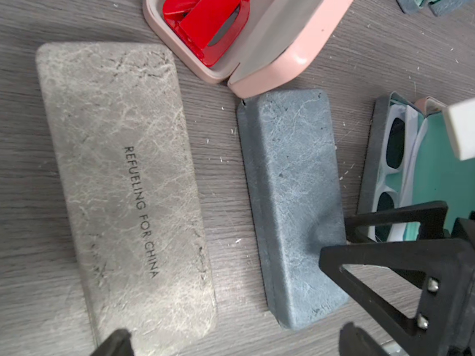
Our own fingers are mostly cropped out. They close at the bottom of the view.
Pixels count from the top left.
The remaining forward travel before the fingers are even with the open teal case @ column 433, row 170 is 19.9 centimetres.
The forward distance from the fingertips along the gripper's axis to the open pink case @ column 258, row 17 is 17.3 centimetres.
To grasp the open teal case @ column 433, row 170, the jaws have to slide right.
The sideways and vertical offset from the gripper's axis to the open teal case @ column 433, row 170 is 20.3 centimetres to the right and 2.7 centimetres down.
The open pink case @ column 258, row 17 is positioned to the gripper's right.
